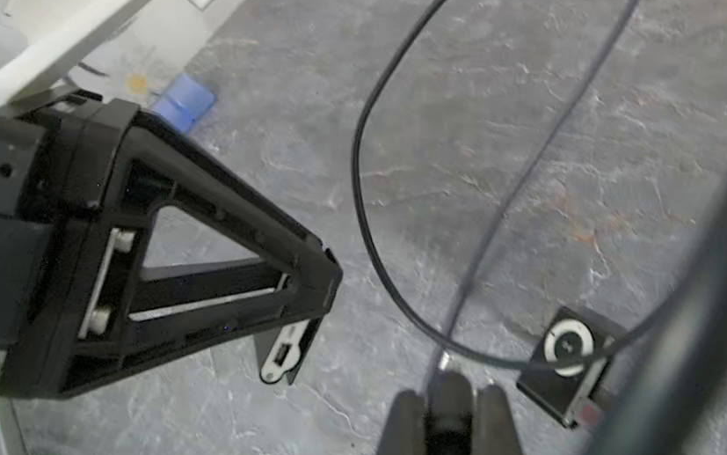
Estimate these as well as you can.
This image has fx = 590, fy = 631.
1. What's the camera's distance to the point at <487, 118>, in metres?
~0.377 m.
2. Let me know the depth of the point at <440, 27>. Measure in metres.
~0.449 m.
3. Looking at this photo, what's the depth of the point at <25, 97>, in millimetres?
~162 mm.
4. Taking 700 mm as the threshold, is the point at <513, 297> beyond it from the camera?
No.
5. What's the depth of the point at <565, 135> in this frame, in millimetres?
~337 mm.
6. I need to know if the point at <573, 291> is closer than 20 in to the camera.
Yes.
